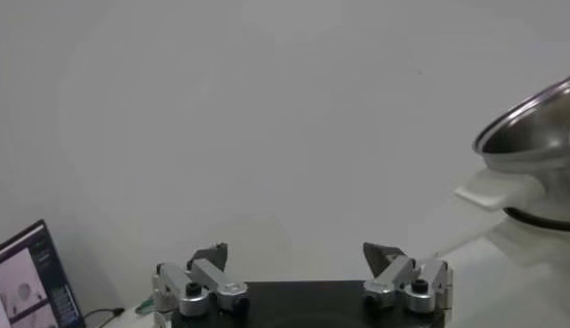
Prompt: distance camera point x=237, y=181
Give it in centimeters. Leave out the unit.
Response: 71

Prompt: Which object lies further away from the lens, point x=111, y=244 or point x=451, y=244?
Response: point x=111, y=244

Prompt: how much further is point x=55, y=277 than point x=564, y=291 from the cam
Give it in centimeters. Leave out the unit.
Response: 35

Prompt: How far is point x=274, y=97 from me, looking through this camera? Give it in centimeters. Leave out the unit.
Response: 68

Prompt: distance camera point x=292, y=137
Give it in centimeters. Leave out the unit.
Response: 68

